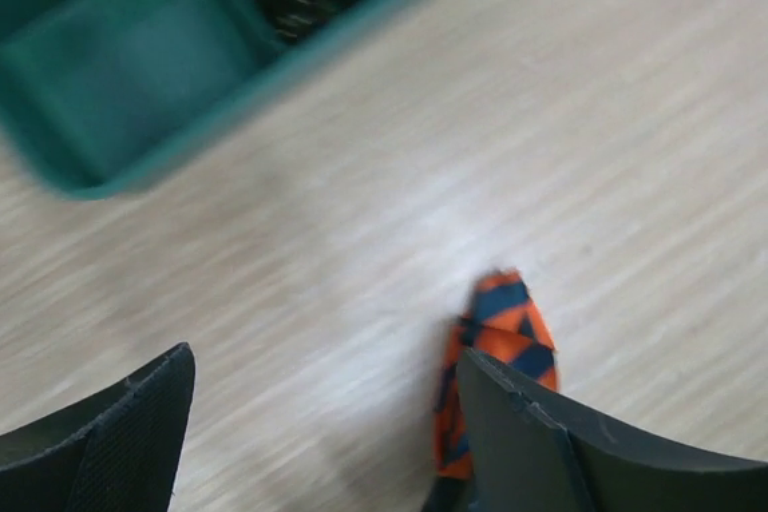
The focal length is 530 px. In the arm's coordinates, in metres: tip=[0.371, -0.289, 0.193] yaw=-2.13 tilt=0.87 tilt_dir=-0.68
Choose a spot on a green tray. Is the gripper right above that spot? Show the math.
Green tray: pixel (113, 68)
Spot straight below the gripper: (293, 313)
Offset right in the picture ≈ -0.101 m
Offset up in the picture ≈ 0.141 m
Picture right, in the arm's axes = (cos(yaw), sin(yaw)) = (cos(-2.13), sin(-2.13)) = (-0.531, -0.848)
Picture up, in the arm's axes = (-sin(yaw), cos(yaw)) = (0.848, -0.531)
Move = offset right * picture right + offset up * picture up = -0.101 * (-0.531, -0.848) + 0.141 * (0.848, -0.531) = (0.173, 0.011) m
Goal = tip + move = (0.371, -0.289) + (0.173, 0.011) = (0.544, -0.278) m
Length of the move = sqrt(0.173^2 + 0.011^2) = 0.173 m
Lined up (within 0.02 m)? 0.173 >= 0.02, so no
